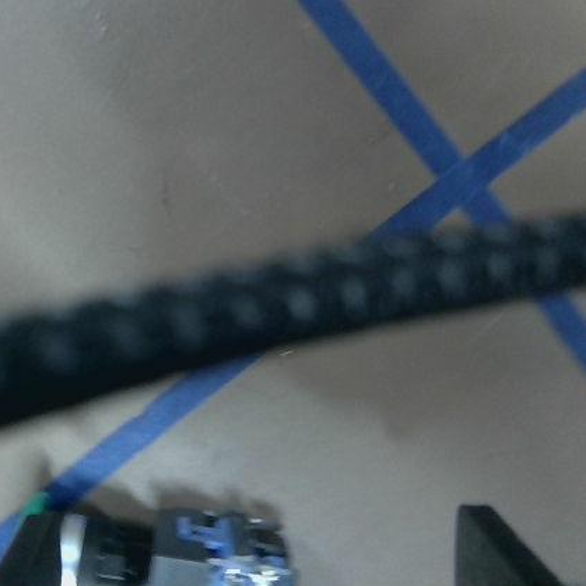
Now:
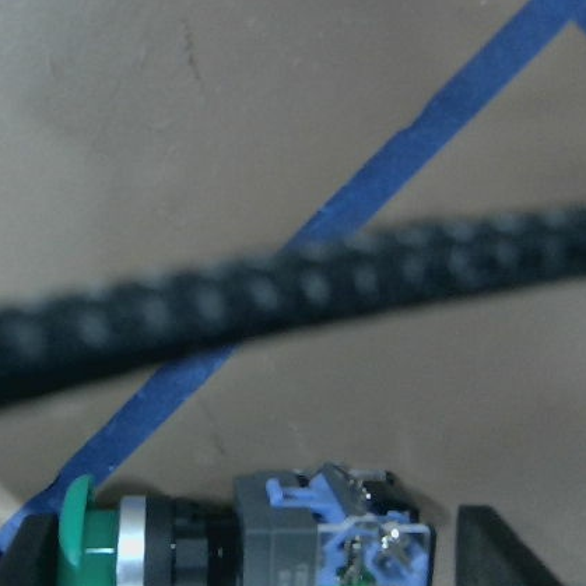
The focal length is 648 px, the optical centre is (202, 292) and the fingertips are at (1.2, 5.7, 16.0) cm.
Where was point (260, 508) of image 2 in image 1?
[169, 537]
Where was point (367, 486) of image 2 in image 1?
[257, 532]
